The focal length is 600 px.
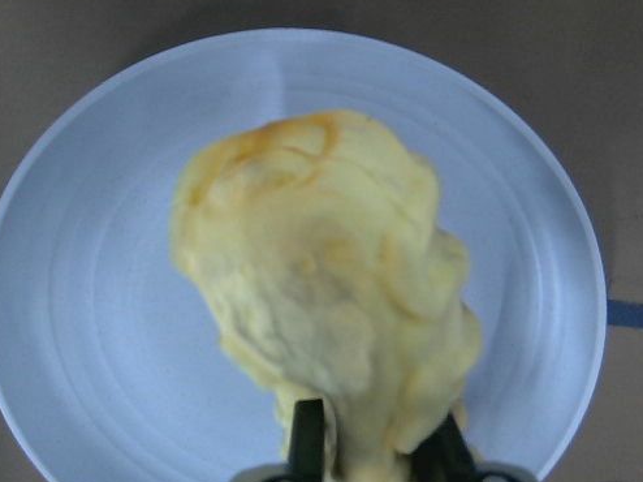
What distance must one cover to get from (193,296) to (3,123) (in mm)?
85

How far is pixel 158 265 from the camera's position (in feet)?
0.695

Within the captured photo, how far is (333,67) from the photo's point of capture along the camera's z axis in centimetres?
17.7

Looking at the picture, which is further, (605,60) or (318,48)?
(605,60)

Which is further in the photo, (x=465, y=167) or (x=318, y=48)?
(x=465, y=167)

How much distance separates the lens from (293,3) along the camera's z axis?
7.27 inches

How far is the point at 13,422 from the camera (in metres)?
0.204

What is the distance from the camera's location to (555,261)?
0.653ft

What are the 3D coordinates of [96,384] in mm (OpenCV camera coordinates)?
(-82, 52, 223)

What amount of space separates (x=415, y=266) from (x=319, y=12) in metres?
0.094

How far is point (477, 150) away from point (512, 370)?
0.084 m

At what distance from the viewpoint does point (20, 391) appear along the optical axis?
0.205 meters

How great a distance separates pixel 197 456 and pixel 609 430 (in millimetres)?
164

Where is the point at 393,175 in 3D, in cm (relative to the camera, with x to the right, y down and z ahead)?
(1.7, -1.6, 14.2)

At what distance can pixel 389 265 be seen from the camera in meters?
0.134

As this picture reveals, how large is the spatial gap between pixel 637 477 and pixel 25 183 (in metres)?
0.255

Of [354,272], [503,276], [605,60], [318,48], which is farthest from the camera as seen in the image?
[503,276]

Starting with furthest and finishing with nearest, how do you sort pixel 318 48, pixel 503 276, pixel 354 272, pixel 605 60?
1. pixel 503 276
2. pixel 605 60
3. pixel 318 48
4. pixel 354 272

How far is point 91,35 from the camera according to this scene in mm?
189

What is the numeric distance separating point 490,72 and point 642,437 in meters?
0.160

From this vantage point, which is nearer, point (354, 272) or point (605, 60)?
point (354, 272)

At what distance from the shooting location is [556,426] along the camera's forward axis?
212 mm

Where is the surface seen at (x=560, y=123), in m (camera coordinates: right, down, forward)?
(0.080, -0.039, 0.198)
